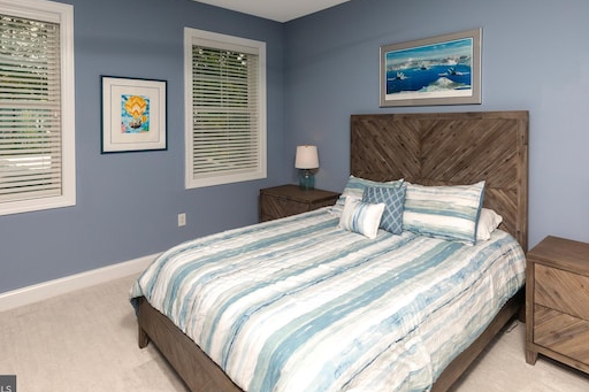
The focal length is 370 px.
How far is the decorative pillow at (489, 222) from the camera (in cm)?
263.7
